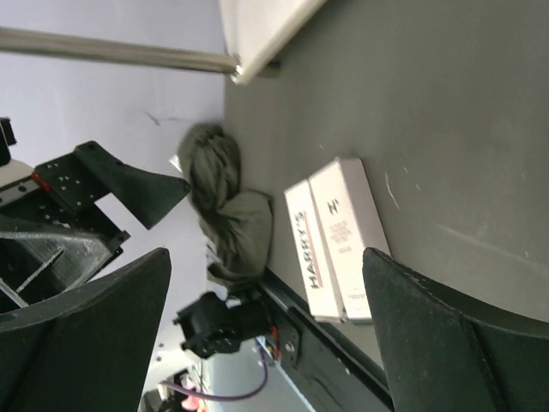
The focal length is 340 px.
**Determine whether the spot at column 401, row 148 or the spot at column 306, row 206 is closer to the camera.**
the spot at column 401, row 148

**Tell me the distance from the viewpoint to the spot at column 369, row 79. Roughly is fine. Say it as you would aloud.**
three hundred forty-seven millimetres

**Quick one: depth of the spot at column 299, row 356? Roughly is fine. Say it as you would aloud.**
five hundred twenty millimetres

